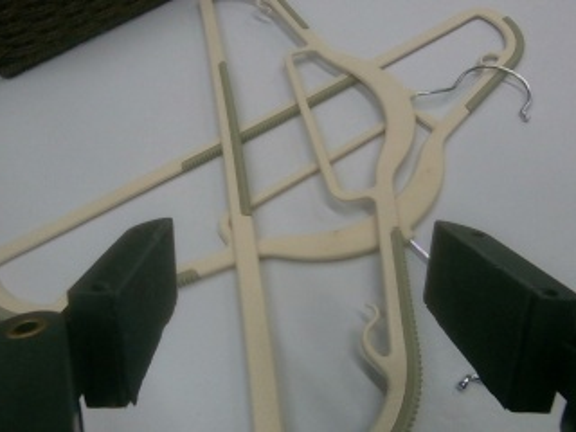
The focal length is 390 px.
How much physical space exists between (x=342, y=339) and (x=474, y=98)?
0.191 metres

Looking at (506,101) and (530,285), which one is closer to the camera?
(530,285)

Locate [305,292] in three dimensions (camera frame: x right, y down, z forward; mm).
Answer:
(8, 38, 197)

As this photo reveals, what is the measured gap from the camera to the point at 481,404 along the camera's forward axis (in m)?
0.165

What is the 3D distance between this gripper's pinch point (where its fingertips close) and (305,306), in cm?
8.9

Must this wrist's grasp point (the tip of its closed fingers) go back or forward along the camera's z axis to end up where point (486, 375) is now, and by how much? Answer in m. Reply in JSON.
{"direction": "back", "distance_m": 0.033}

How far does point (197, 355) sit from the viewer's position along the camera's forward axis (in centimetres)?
18.1

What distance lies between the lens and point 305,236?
213mm

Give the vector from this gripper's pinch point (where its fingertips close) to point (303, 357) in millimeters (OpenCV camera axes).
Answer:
(4, 58, 66)

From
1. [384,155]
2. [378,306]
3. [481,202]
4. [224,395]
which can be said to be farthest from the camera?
[384,155]

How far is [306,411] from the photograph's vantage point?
0.542ft

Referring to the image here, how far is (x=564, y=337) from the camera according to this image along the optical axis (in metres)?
0.070

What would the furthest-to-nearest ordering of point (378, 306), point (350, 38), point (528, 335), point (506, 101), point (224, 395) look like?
point (350, 38), point (506, 101), point (378, 306), point (224, 395), point (528, 335)

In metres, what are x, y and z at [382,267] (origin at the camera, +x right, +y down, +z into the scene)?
(0.047, 0.026, 0.200)

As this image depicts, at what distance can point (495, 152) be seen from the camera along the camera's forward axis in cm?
24.4

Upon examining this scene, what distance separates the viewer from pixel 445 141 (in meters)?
0.251

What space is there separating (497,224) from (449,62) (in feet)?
0.482

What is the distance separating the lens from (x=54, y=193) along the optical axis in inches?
9.67

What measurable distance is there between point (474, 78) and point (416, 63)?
4.2 centimetres

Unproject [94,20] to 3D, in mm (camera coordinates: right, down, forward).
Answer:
(-177, -179, 346)

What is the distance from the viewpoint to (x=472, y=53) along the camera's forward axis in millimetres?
304

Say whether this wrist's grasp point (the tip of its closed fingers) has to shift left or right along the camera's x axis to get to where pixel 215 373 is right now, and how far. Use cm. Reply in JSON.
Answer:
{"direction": "left", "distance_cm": 3.6}

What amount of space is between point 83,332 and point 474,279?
0.251 feet

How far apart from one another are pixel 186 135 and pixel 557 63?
0.270 meters

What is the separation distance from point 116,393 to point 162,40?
13.57 inches

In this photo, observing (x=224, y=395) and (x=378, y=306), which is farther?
(x=378, y=306)
